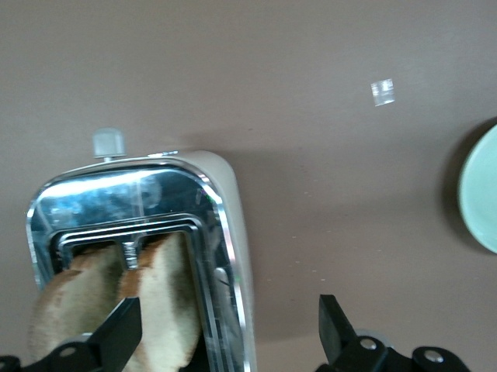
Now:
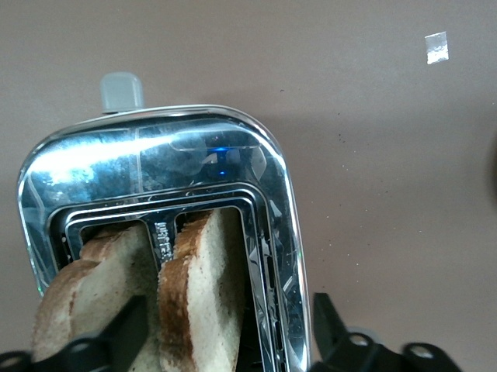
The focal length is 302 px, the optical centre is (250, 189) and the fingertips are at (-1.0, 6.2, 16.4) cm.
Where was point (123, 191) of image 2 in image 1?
[101, 220]
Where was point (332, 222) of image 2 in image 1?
[298, 242]
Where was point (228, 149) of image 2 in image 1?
[177, 190]
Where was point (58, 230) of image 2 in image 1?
[55, 247]
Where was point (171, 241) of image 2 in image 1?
[137, 256]
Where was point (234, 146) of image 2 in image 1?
[181, 188]
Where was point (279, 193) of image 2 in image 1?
[215, 222]
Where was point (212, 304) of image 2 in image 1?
[166, 305]
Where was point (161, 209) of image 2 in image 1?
[130, 233]
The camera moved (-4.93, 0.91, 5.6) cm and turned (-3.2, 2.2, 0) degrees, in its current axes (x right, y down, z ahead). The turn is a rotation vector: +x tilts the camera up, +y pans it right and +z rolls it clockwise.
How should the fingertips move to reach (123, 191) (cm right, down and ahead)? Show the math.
Match in image 1: (101, 220)
Lens distortion: small
With the camera's turn undone = (101, 220) rotated by (3.2, -2.2, 0) degrees = (87, 203)
Shift in x = 87 - 123 = -36 px
Pixels from centre = 87 - 250 = -163 px
Depth = (focal length × move right - pixels from centre × move ahead) / shift = (302 × (-4.93) - (-163) × 5.6) / (-36) = (-1488.86 - (-912.8)) / (-36) = -576.06 / (-36) = 16.0 cm
Right of the camera = (x - centre x) × depth / focal length = (123 - 250) × 16.0 / 302 = -6.7 cm
Down from the camera = (y - centre y) × depth / focal length = (191 - 189) × 16.0 / 302 = 0.1 cm
From the fingertips = (right, down, depth) - fingertips = (-6.7, 0.1, 16.0) - (-1.0, 6.2, 16.4) = (-5.7, -6.1, -0.4) cm
Is that point where the fingertips would close? no
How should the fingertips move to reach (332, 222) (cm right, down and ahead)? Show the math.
Match in image 1: (298, 242)
Lens distortion: small
With the camera's turn undone = (298, 242) rotated by (3.2, -2.2, 0) degrees = (286, 225)
Shift in x = 286 - 332 = -46 px
Pixels from centre = 286 - 250 = 36 px
Depth = (focal length × move right - pixels from centre × move ahead) / shift = (302 × (-4.93) - 36 × 5.6) / (-46) = (-1488.86 - 201.6) / (-46) = -1690.46 / (-46) = 36.7 cm
Right of the camera = (x - centre x) × depth / focal length = (332 - 250) × 36.7 / 302 = 10.0 cm
Down from the camera = (y - centre y) × depth / focal length = (222 - 189) × 36.7 / 302 = 4.0 cm
From the fingertips = (right, down, depth) - fingertips = (10.0, 4.0, 36.7) - (-1.0, 6.2, 16.4) = (11.0, -2.2, 20.3) cm
Is that point where the fingertips would close? no
